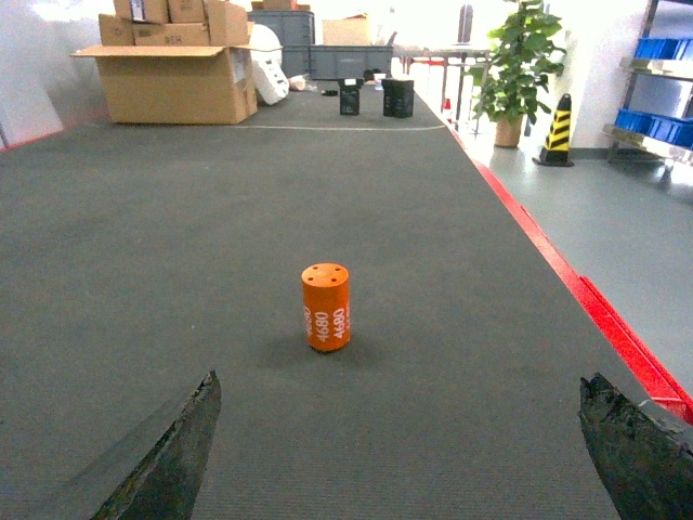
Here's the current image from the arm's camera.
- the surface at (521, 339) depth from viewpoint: 45.2 cm
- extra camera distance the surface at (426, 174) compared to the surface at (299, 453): 65.6 cm
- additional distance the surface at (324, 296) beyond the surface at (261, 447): 6.5 cm
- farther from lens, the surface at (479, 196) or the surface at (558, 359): The surface at (479, 196)
